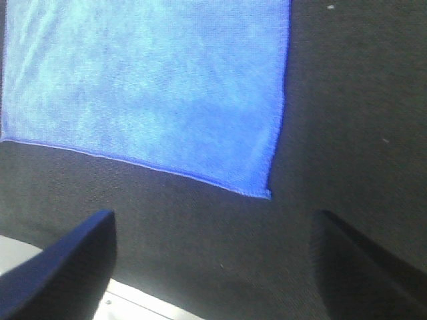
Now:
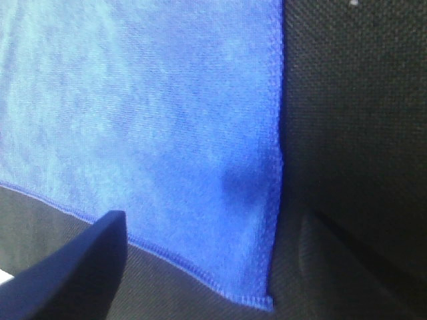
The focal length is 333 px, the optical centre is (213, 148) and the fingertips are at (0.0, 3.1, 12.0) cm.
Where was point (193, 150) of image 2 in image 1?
[222, 95]
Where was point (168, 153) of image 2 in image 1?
[202, 98]
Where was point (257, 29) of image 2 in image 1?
[273, 19]
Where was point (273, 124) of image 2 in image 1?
[279, 77]
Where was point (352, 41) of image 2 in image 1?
[328, 28]
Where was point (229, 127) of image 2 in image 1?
[249, 80]
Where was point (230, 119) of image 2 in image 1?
[250, 74]
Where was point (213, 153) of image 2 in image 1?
[237, 97]
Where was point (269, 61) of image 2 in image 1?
[279, 38]
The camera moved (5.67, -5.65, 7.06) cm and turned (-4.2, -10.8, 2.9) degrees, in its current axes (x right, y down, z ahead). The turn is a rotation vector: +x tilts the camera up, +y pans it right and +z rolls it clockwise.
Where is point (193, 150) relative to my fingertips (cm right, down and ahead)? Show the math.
Same point in image 1: (222, 95)
Lens distortion: small
Corrected for the turn = (222, 95) rotated by (4.2, 10.8, -2.9) degrees = (283, 66)
Parallax in x = 283 - 193 = 90 px
Pixels from centre = 283 - 213 = 70 px
Depth = (focal length · move right - pixels from centre · move ahead) / parallax = (333 · 5.67 - 70 · 7.06) / 90 = (1888.11 - 494.2) / 90 = 1393.91 / 90 = 15.5 cm
Right of the camera = (x - centre x) · depth / focal length = (193 - 213) · 15.5 / 333 = -0.9 cm
Down from the camera = (y - centre y) · depth / focal length = (150 - 148) · 15.5 / 333 = 0.1 cm
From the fingertips = (right, down, depth) - fingertips = (-0.9, 0.1, 15.5) - (0.0, 3.1, 12.0) = (-0.9, -3.0, 3.5) cm
Between the fingers? no
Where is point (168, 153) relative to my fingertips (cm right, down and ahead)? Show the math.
Same point in image 1: (202, 98)
Lens distortion: small
Corrected for the turn = (202, 98) rotated by (4.2, 10.8, -2.9) degrees = (262, 71)
Parallax in x = 262 - 168 = 94 px
Pixels from centre = 262 - 213 = 49 px
Depth = (focal length · move right - pixels from centre · move ahead) / parallax = (333 · 5.67 - 49 · 7.06) / 94 = (1888.11 - 345.94) / 94 = 1542.17 / 94 = 16.4 cm
Right of the camera = (x - centre x) · depth / focal length = (168 - 213) · 16.4 / 333 = -2.2 cm
Down from the camera = (y - centre y) · depth / focal length = (153 - 148) · 16.4 / 333 = 0.2 cm
From the fingertips = (right, down, depth) - fingertips = (-2.2, 0.2, 16.4) - (0.0, 3.1, 12.0) = (-2.2, -2.9, 4.4) cm
Between the fingers? no
